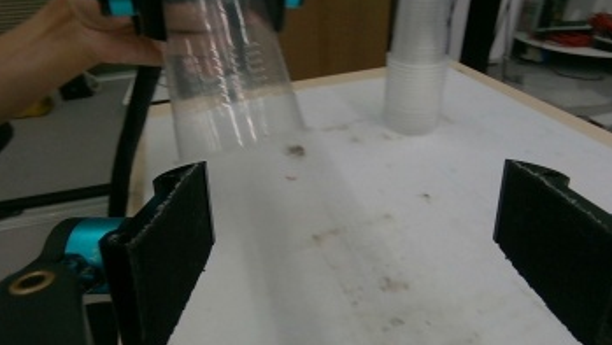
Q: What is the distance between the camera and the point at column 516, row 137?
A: 0.449 m
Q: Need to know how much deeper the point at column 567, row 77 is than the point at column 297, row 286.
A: 2.009 m
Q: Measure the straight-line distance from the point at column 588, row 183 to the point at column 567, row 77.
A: 2.414 m
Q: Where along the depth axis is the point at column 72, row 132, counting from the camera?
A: 1.907 m
